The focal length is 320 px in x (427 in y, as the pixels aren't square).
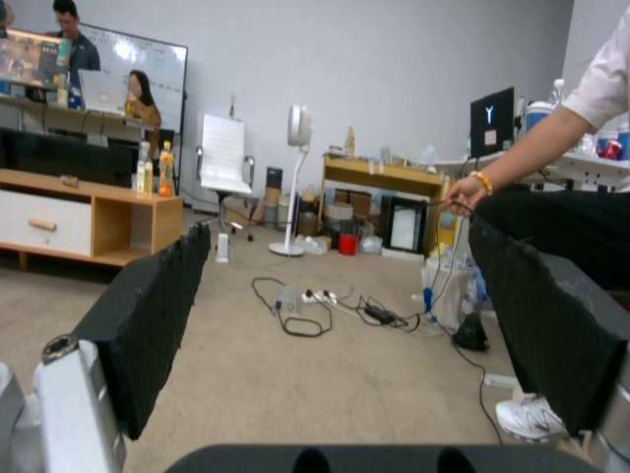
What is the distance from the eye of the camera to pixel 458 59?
4386 millimetres

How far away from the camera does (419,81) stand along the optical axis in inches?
172.97

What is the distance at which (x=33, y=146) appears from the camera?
164.3 cm

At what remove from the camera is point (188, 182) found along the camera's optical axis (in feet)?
14.35

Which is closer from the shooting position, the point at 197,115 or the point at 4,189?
the point at 4,189

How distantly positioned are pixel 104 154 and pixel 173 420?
1.23m

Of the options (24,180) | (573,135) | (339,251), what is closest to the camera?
(573,135)

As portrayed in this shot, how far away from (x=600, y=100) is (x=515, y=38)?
4399 mm

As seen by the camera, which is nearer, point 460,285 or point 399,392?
point 399,392

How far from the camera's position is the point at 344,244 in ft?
10.65

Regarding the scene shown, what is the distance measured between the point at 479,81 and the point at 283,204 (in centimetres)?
297.2

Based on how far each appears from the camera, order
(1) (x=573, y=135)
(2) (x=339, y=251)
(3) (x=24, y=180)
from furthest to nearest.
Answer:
1. (2) (x=339, y=251)
2. (3) (x=24, y=180)
3. (1) (x=573, y=135)

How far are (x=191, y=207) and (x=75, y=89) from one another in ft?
5.77

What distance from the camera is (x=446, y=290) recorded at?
1.77 metres

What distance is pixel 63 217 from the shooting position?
56.09 inches

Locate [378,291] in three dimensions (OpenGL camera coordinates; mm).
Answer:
(434, -312, -2255)

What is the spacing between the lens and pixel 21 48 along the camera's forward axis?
102.47 inches

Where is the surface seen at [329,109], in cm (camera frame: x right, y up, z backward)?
(17.2, 125.2, -438.6)

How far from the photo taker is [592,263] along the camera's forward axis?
0.72 m

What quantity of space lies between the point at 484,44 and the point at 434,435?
14.966 ft

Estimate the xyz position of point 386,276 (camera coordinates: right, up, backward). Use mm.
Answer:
(573, -275, -2668)

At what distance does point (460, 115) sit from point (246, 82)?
2.95m

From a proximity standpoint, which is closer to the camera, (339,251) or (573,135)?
(573,135)
